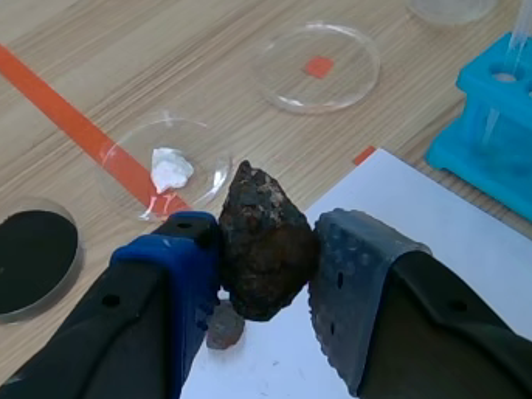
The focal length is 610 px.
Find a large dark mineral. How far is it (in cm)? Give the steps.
Pixel: (264, 246)
Opposite edges: (224, 242), (317, 239)
Span in pixels = sqrt((317 - 224)^2 + (242 - 239)^2) = 93 px
Real span ≈ 2.0 cm
Distance = focal length * real span / span in pixels = 610 * 2.0 / 93 = 13.1 cm
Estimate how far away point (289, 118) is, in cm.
42.6
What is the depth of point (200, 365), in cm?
32.9
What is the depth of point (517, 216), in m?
0.353
